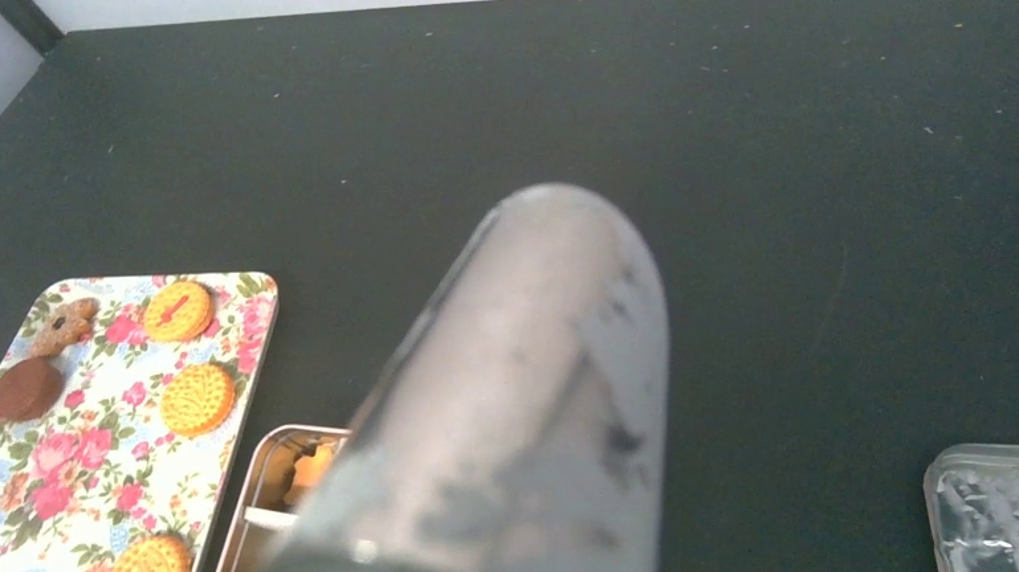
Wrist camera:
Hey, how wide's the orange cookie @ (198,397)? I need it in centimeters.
4.7 cm
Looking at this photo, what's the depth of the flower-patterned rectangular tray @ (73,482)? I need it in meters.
0.369 m
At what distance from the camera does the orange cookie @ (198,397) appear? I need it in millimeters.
369 mm
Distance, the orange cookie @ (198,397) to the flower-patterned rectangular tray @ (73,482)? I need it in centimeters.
9.9 cm
